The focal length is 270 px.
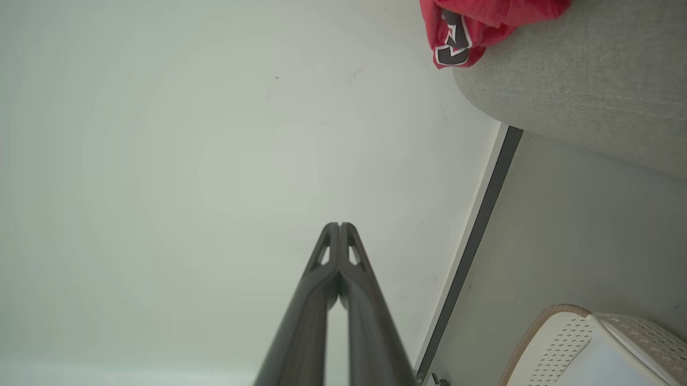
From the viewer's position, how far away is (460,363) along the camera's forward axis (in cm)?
81.2

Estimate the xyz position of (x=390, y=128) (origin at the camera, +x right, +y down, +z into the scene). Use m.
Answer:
(0.122, -0.200, 0.603)

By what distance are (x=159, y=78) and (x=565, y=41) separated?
26.22 inches

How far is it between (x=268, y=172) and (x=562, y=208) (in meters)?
0.65

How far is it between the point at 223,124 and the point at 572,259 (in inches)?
30.57

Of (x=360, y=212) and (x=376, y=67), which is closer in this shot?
(x=376, y=67)

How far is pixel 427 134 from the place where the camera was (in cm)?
61.4

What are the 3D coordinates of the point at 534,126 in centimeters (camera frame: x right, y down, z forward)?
(20.5, -9.2, 26.3)

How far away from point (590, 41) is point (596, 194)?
434 millimetres

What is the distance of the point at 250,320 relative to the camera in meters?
0.87

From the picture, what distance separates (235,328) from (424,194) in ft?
2.46

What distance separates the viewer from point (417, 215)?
2.343ft

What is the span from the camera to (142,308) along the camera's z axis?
2.694 feet

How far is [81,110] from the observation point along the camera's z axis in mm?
553

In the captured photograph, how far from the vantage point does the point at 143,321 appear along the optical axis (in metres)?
0.85

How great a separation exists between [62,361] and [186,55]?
3.983 feet

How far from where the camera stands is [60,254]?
0.71 m

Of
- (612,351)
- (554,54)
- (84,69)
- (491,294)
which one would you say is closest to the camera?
(554,54)

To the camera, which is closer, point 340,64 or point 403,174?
point 340,64

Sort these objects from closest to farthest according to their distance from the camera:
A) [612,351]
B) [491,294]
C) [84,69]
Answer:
1. [612,351]
2. [84,69]
3. [491,294]

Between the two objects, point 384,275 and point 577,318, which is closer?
point 577,318

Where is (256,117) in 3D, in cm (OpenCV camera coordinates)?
(-18.3, -21.6, 58.2)

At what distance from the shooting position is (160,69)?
1.734 ft
